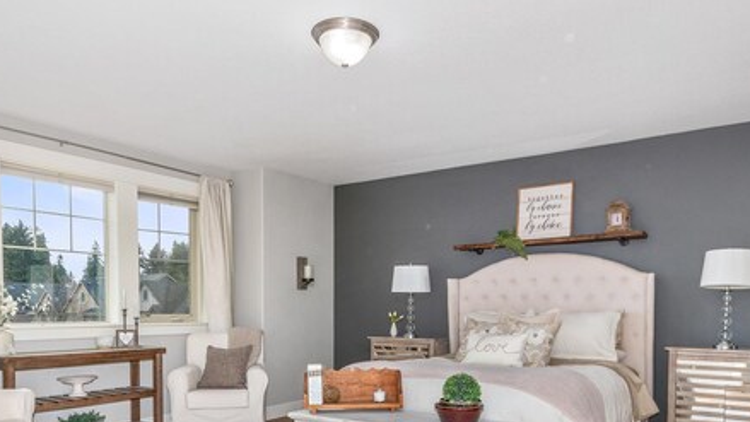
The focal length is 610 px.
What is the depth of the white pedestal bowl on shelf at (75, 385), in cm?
451.2
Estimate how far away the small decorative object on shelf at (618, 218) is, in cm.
497.3
